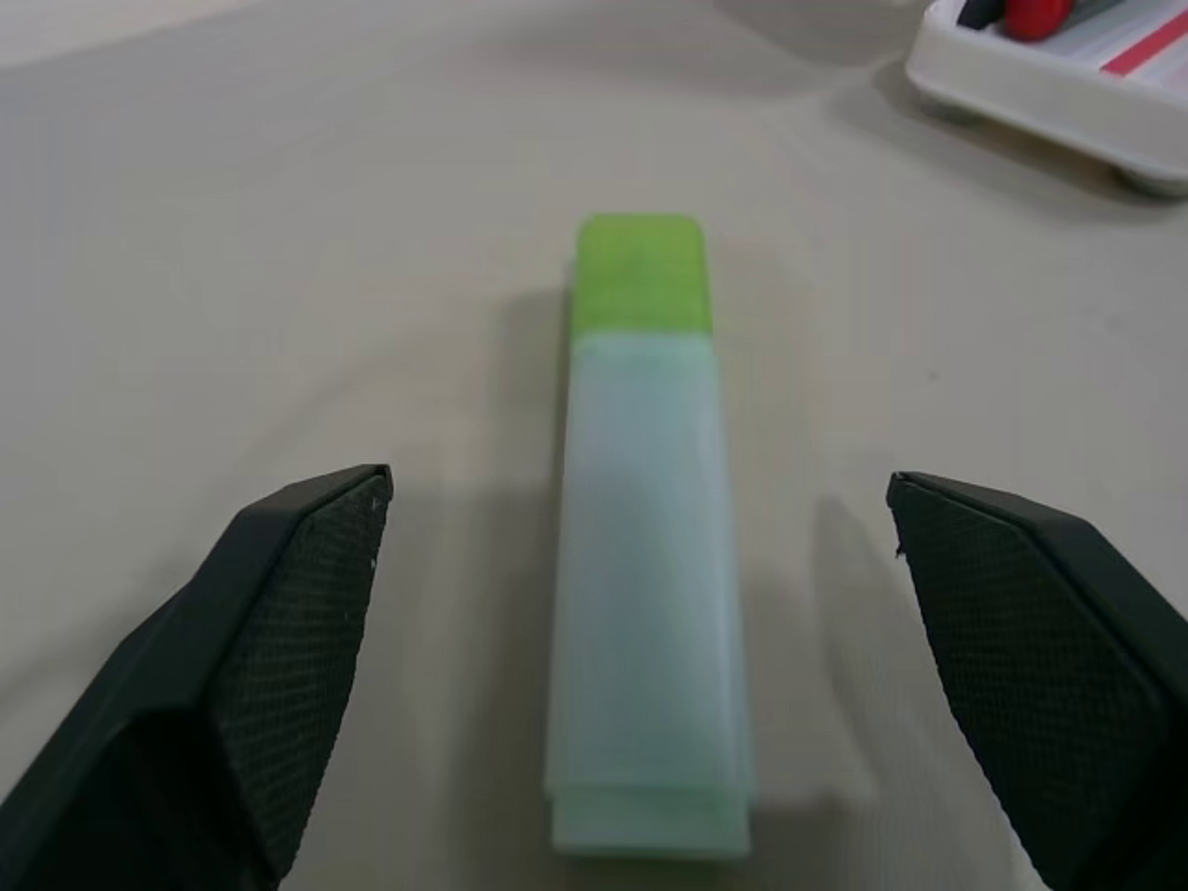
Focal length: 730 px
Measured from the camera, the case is 17 cm away.
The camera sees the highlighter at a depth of 9 cm.
